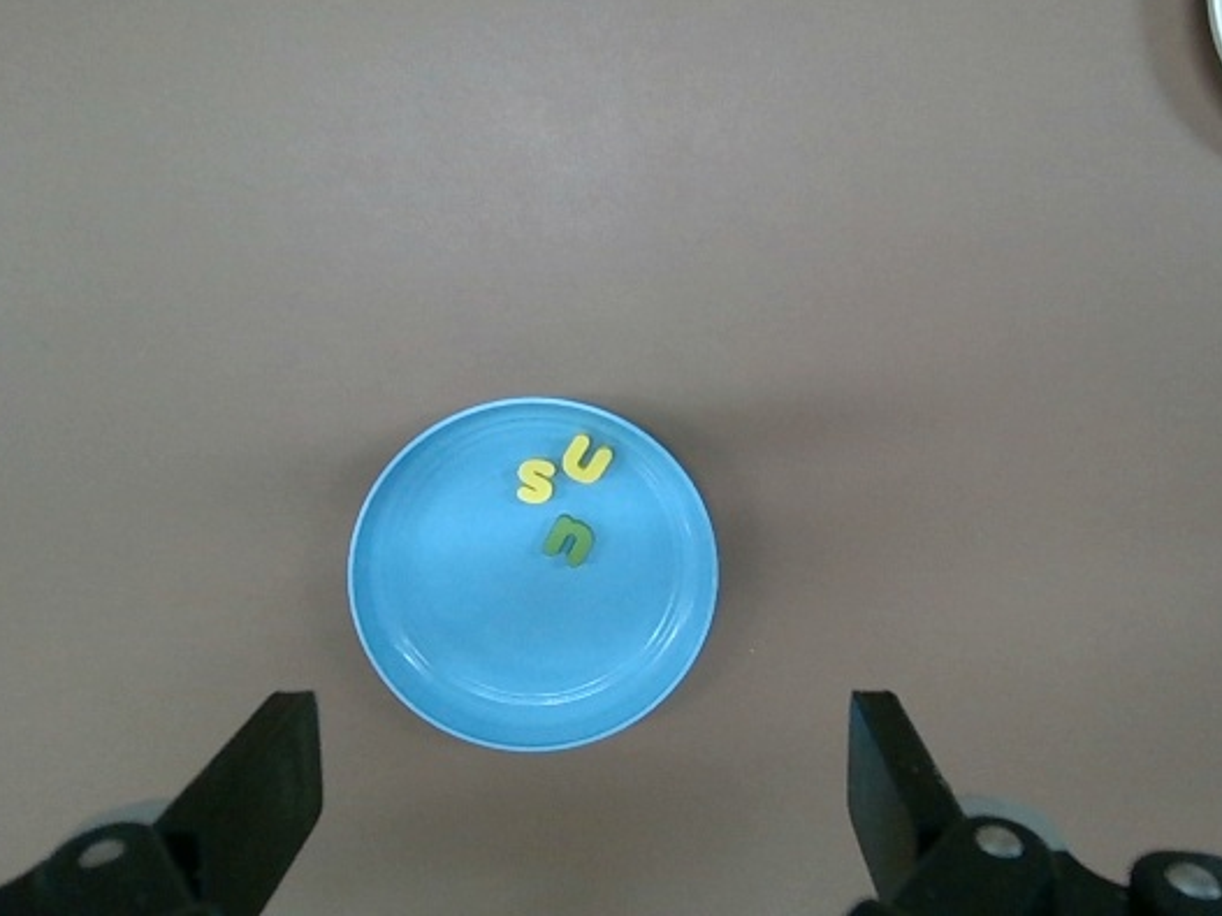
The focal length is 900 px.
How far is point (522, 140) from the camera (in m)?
0.476
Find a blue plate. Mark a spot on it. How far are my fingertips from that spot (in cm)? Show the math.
Where the fingertips would meet: pixel (588, 709), depth ~ 16.4 cm
Blue plate: pixel (532, 601), depth ~ 50.3 cm
Forward = object depth - fingertip depth = 50.3 - 16.4 = 33.9 cm
Right of the fingertips ~ -5.3 cm
Down from the fingertips ~ 6.8 cm
Straight-line distance = sqrt(forward**2 + right**2 + down**2) = sqrt(33.9**2 + (-5.3)**2 + 6.8**2) = 35.0 cm
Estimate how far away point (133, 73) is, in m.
0.456
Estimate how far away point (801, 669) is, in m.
0.527
